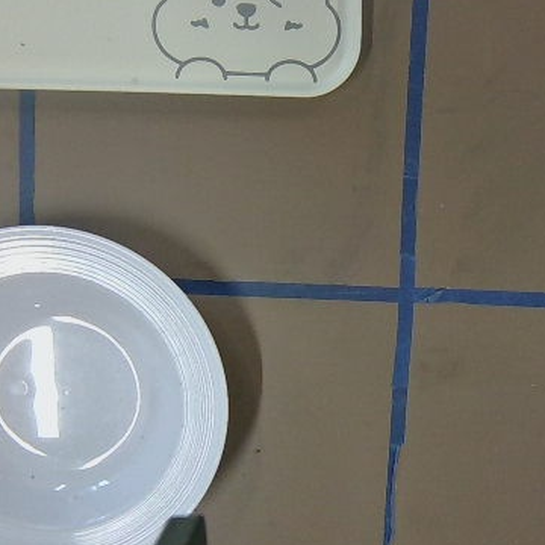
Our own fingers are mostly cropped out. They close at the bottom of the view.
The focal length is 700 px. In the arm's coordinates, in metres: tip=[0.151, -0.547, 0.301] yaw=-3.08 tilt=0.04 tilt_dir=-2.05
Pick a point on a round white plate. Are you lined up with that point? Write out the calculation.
Round white plate: at (53, 391)
Spot straight below the gripper: (375, 335)
Error right in the picture ~ -0.211 m
Error up in the picture ~ -0.032 m
Picture right, in the arm's axes = (cos(yaw), sin(yaw)) = (cos(-3.08), sin(-3.08)) = (-0.998, -0.062)
Picture up, in the arm's axes = (-sin(yaw), cos(yaw)) = (0.062, -0.998)
Move = error right * picture right + error up * picture up = -0.211 * (-0.998, -0.062) + (-0.032) * (0.062, -0.998) = (0.209, 0.045) m
Target = tip + move = (0.151, -0.547) + (0.209, 0.045) = (0.360, -0.502) m
Distance to move = sqrt(0.209**2 + 0.045**2) = 0.214 m
Lined up (within 0.02 m)? 0.214 >= 0.02, so no
